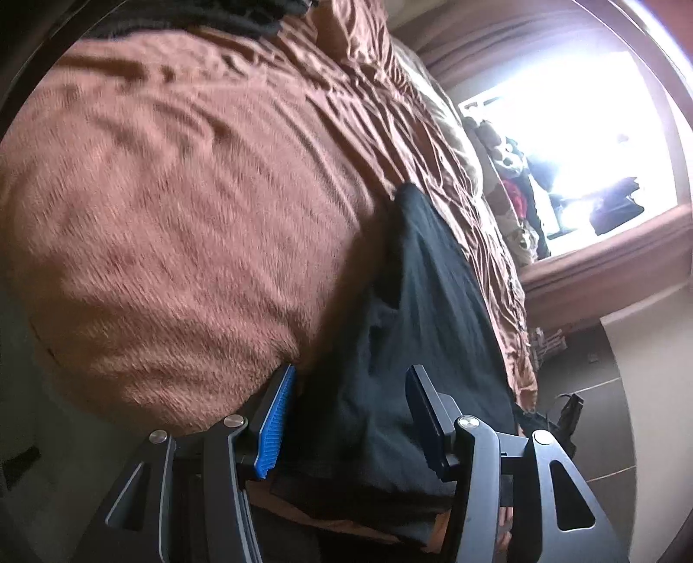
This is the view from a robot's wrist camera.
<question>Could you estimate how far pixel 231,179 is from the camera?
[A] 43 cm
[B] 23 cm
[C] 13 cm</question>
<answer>[C]</answer>
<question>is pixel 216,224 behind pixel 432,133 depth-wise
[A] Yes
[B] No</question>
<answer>[B]</answer>
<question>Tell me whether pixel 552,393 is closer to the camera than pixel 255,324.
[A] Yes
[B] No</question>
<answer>[B]</answer>
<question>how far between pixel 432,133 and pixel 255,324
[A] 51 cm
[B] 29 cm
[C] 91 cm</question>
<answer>[C]</answer>
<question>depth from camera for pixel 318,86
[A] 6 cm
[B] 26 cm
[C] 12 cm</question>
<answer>[B]</answer>
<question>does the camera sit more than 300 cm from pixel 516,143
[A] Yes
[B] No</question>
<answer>[B]</answer>
